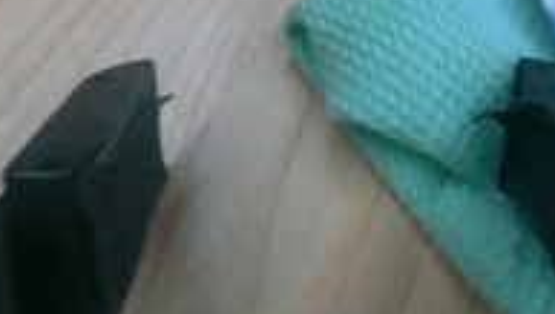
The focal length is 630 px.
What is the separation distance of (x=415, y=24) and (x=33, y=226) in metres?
0.06

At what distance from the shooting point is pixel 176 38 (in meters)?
0.12

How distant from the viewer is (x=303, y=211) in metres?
0.11

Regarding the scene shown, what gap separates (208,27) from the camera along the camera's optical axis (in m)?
0.12

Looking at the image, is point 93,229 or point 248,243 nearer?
point 93,229

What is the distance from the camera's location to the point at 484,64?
0.308 feet

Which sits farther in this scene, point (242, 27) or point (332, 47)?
point (242, 27)

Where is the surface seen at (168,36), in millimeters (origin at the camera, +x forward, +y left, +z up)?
(123, 22, 24)

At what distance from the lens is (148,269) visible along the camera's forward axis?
0.10 m

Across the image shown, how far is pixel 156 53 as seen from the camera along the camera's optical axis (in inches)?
4.78

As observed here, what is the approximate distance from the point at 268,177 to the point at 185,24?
0.120 feet

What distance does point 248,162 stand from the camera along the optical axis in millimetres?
113

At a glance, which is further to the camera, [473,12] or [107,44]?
[107,44]

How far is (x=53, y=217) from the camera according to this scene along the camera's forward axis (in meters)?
0.07

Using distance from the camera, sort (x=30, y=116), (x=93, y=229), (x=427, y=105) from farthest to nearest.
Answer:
(x=30, y=116) → (x=427, y=105) → (x=93, y=229)

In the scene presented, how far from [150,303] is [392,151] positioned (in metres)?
0.05

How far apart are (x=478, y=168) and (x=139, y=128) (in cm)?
4.9

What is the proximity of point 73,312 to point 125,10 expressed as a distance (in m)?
0.07

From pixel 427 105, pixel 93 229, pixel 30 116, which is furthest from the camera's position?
pixel 30 116

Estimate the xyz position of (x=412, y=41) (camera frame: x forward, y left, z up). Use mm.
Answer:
(94, -21, 18)

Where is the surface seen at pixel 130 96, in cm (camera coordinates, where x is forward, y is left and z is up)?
(8.5, 2.0, 0.8)

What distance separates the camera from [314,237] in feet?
0.36

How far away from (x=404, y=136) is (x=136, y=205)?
0.131ft
